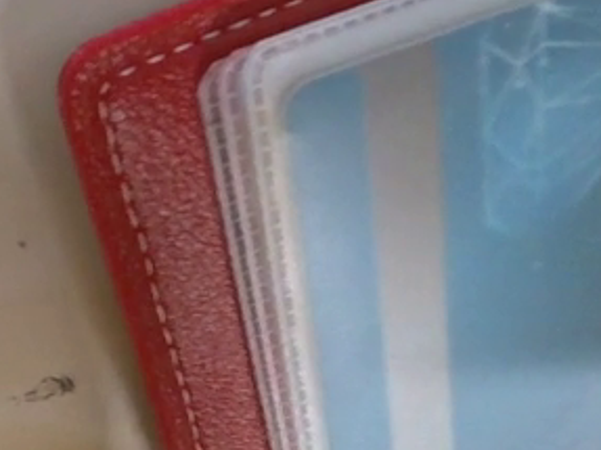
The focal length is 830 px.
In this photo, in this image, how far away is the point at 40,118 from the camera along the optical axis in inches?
2.98

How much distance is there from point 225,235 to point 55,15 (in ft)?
0.088

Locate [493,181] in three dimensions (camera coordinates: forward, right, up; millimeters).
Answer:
(95, 21, 5)

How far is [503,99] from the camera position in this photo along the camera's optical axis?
92 millimetres

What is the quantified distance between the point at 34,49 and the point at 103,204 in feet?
0.053

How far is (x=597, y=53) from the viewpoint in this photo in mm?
96

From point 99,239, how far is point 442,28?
4.0 cm

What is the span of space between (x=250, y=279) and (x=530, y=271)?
3.7 centimetres

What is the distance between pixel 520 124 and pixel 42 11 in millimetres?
52

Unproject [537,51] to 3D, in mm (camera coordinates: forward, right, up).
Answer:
(92, 24, 18)

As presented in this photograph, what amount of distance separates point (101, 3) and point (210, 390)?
0.140 ft

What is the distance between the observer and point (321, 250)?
0.285 ft

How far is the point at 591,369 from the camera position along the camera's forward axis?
0.119 metres

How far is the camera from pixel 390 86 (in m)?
0.084

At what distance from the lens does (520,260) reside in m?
0.103

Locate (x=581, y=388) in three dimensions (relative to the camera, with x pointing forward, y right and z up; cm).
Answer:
(11.9, 3.7, -2.2)

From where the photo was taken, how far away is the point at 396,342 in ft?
0.320

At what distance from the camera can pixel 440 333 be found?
0.330ft
